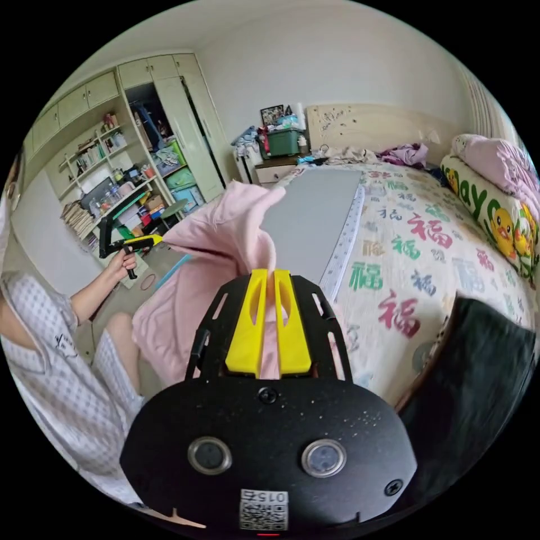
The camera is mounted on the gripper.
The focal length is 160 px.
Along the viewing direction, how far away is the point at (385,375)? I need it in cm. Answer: Around 22.5 cm.
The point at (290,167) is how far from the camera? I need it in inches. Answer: 54.8 in from the camera.
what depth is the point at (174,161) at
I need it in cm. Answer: About 151.0 cm from the camera.
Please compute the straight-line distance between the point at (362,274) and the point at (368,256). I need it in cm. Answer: Somewhere around 7.8 cm.
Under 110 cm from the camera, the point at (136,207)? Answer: No
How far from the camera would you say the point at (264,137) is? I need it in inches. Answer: 55.1 in or so.
